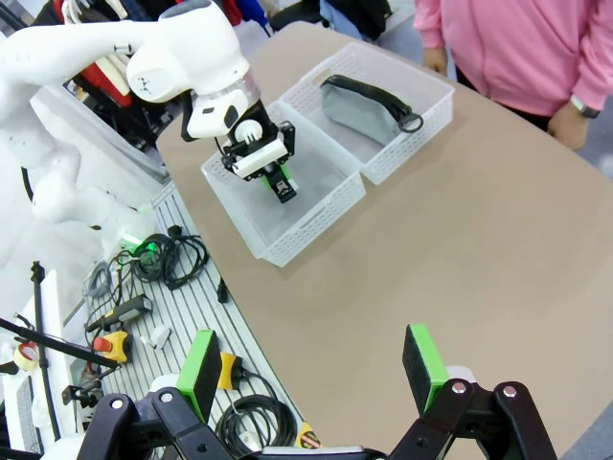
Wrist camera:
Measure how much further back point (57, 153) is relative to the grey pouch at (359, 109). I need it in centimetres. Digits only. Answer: 10.9
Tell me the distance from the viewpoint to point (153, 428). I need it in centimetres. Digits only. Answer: 8.8
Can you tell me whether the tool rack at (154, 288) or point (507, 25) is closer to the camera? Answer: point (507, 25)
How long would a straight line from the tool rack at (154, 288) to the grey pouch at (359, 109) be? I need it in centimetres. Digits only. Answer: 71.5
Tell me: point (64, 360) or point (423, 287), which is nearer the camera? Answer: point (423, 287)
